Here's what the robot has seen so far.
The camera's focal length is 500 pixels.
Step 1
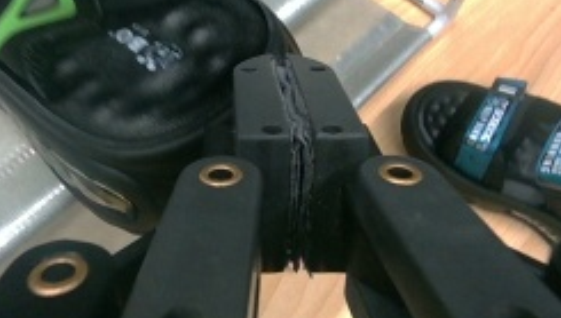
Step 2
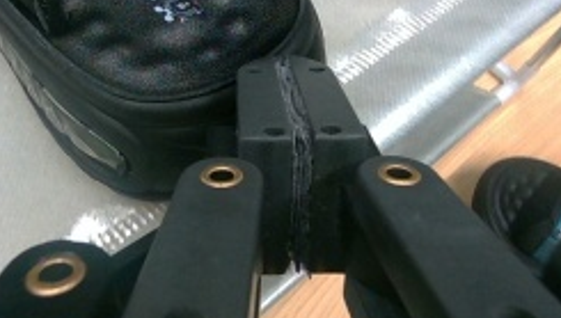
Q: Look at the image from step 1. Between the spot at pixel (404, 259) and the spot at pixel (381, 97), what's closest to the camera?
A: Should be the spot at pixel (404, 259).
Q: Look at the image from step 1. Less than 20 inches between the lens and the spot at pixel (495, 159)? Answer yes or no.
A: Yes
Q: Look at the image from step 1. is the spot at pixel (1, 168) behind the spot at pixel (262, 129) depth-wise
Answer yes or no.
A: Yes
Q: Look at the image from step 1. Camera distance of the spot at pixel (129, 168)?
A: It's 4.1 inches away.
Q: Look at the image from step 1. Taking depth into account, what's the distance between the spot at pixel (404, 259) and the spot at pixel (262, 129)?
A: Roughly 1.4 inches in a straight line.
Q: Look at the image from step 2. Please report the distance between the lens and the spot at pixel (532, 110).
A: 15.2 inches.
